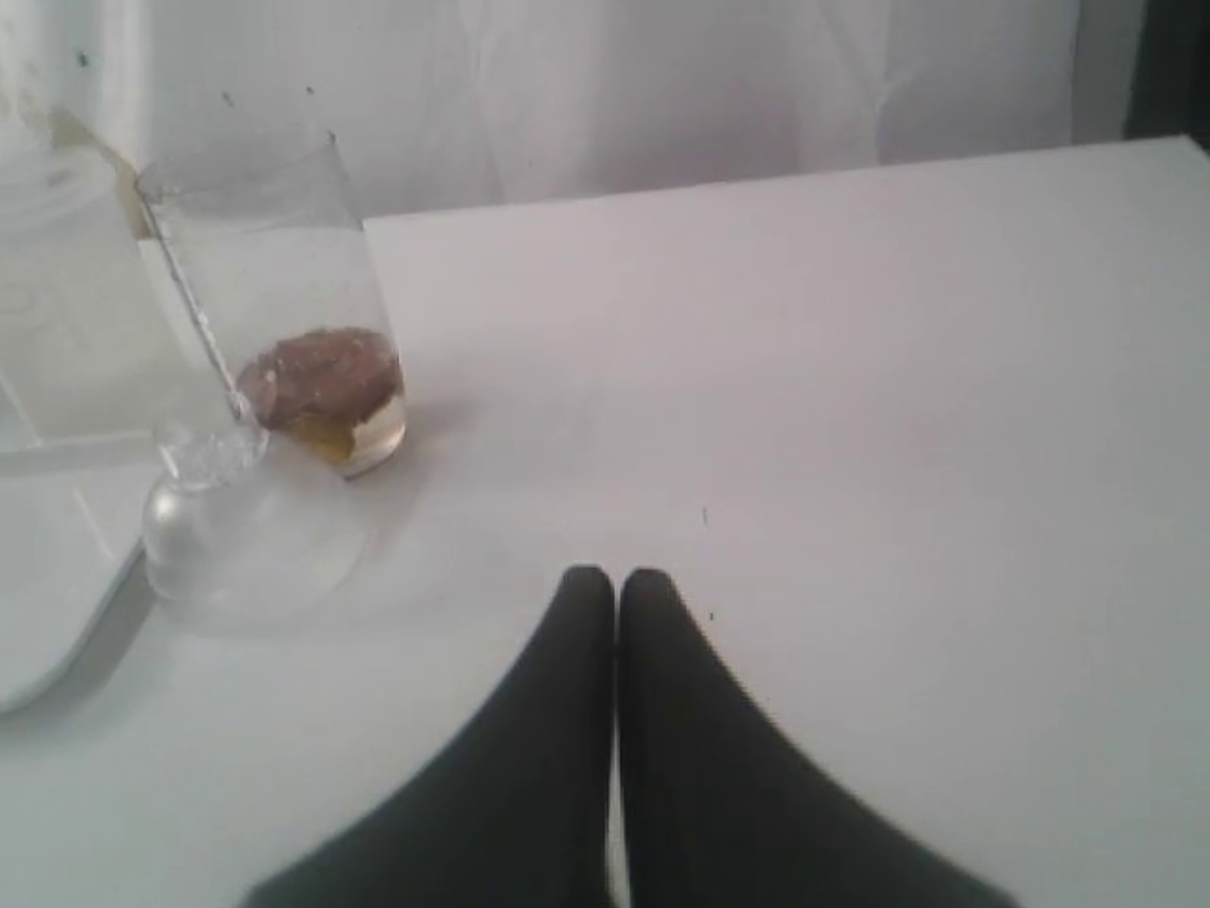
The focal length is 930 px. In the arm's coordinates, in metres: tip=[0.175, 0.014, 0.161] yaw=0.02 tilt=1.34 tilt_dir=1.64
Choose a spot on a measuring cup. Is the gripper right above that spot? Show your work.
Measuring cup: pixel (284, 284)
Spot straight below the gripper: below the picture
Gap right in the picture ≈ -0.153 m
Gap up in the picture ≈ 0.291 m
Picture right, in the arm's axes = (cos(yaw), sin(yaw)) = (cos(0.02), sin(0.02)) = (1.000, 0.020)
Picture up, in the arm's axes = (-sin(yaw), cos(yaw)) = (-0.020, 1.000)
Move = gap right · picture right + gap up · picture up = -0.153 · (1.000, 0.020) + 0.291 · (-0.020, 1.000) = (-0.159, 0.288) m
Goal = tip + move = (0.175, 0.014) + (-0.159, 0.288) = (0.016, 0.302) m
Distance to move = √((-0.159)² + 0.288²) = 0.329 m
Lined up (within 0.02 m)? 0.329 ≥ 0.02, so no
